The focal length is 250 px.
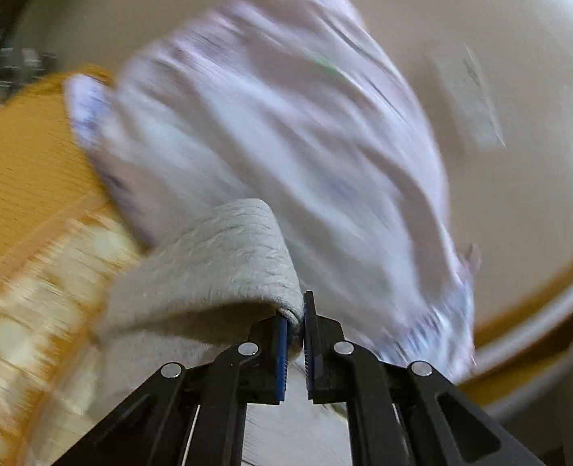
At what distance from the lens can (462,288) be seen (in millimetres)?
414

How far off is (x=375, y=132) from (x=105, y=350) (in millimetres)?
303

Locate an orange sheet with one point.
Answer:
(18,177)

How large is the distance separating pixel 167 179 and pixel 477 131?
0.47m

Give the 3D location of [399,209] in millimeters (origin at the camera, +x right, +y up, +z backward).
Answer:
(115, 25, -238)

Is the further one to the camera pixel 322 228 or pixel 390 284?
pixel 390 284

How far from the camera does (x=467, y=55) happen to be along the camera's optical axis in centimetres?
24.4

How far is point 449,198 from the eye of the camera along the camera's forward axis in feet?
1.23

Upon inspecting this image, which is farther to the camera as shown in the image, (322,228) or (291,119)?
(322,228)

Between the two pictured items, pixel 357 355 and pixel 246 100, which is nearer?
pixel 357 355

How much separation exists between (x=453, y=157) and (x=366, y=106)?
0.829 feet

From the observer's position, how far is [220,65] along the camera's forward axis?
191mm

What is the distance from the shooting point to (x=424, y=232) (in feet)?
0.86

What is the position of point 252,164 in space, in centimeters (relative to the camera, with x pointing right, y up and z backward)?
(-3.0, 5.9, -20.9)

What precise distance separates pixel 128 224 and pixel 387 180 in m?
0.28

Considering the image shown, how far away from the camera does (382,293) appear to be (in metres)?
0.29

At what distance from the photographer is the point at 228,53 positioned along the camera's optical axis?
190 mm

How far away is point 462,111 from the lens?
11.75 inches
